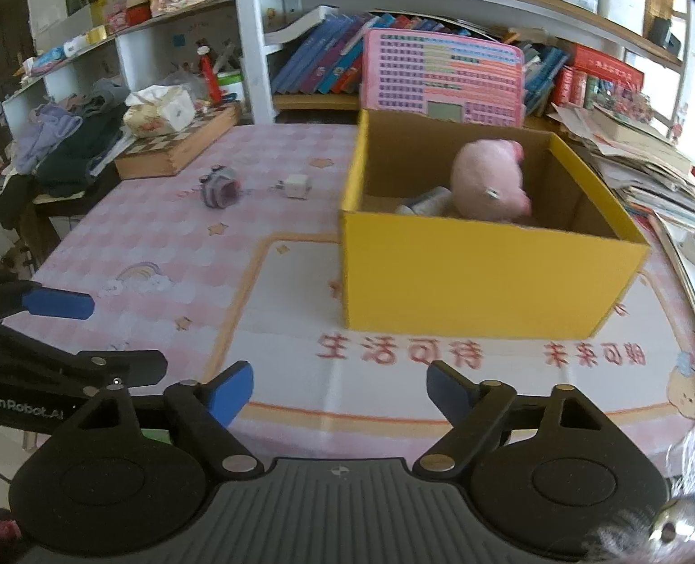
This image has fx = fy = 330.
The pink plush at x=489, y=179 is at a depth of 27.5 cm.
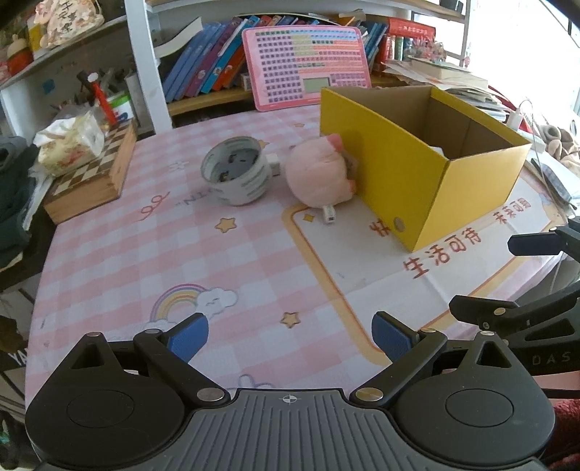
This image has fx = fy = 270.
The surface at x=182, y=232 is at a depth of 31.1 cm.
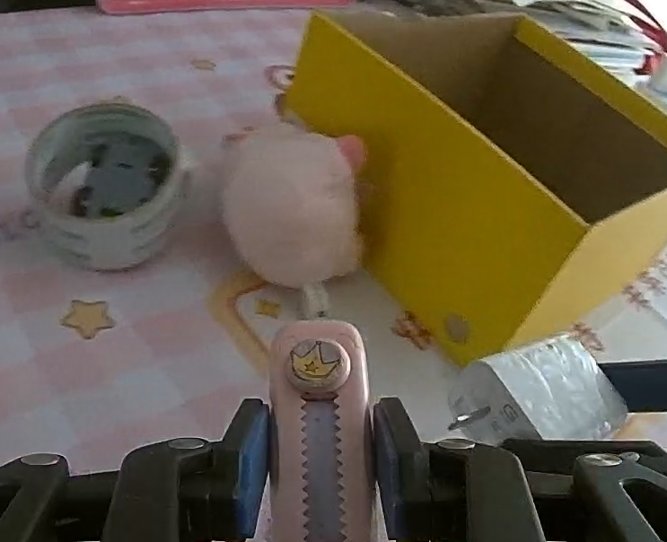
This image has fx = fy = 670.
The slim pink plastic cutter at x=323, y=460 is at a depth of 12.9 cm.
